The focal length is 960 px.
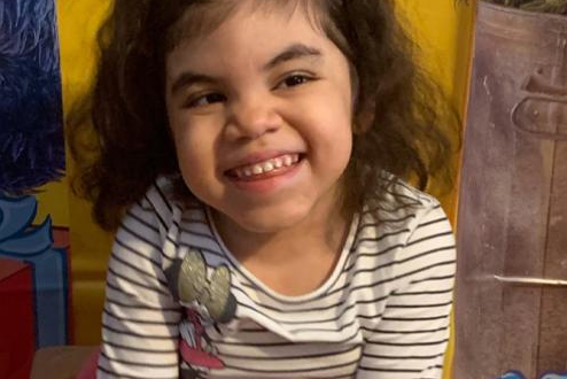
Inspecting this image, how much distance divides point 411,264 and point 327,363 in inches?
4.5

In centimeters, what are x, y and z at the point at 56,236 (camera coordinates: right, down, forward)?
(-26, 5, 108)

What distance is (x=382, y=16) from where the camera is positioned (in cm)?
83

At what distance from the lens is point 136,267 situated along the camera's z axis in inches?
33.3

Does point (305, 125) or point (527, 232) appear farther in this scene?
point (527, 232)

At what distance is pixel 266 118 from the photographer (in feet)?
2.43

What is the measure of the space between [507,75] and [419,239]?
0.25m

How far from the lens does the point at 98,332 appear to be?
114 cm

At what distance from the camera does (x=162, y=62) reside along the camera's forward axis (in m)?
0.80

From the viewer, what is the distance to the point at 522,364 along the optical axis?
1.11 metres

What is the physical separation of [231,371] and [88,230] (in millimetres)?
307

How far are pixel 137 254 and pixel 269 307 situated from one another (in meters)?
0.13

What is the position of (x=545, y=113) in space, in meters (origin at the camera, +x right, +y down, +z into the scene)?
(0.27, -0.08, 1.01)

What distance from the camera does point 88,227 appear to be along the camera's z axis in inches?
42.8

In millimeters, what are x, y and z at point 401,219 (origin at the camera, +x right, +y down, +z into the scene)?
(103, 27, 850)

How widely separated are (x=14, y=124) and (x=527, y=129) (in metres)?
0.55

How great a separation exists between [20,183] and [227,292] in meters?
0.34

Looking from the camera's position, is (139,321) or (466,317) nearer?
(139,321)

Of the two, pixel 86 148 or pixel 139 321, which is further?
pixel 86 148

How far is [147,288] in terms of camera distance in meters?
0.85

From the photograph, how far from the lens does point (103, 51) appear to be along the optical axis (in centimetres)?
88
